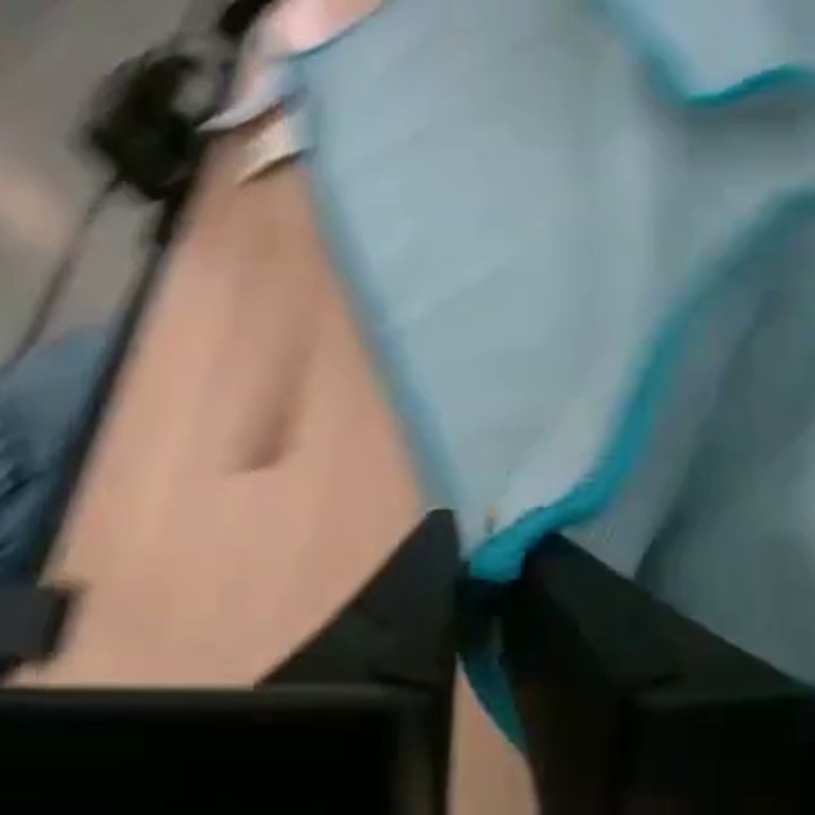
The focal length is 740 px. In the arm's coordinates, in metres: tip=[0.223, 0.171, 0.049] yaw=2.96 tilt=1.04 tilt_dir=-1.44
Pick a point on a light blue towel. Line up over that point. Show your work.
Light blue towel: at (723, 275)
Spot straight below the gripper: (585, 642)
Offset right in the image: about 0.046 m
Offset up in the image: about 0.075 m
Image right, in the arm's axes = (cos(yaw), sin(yaw)) = (cos(2.96), sin(2.96)) = (-0.984, 0.181)
Image up, in the arm's axes = (-sin(yaw), cos(yaw)) = (-0.181, -0.984)
Move = offset right * image right + offset up * image up = 0.046 * (-0.984, 0.181) + 0.075 * (-0.181, -0.984) = (-0.059, -0.065) m
New position = tip + move = (0.223, 0.171) + (-0.059, -0.065) = (0.164, 0.106) m
Distance to move = sqrt((-0.059)^2 + (-0.065)^2) = 0.088 m
Lined up to begin with (within 0.02 m)? 0.088 >= 0.02, so no
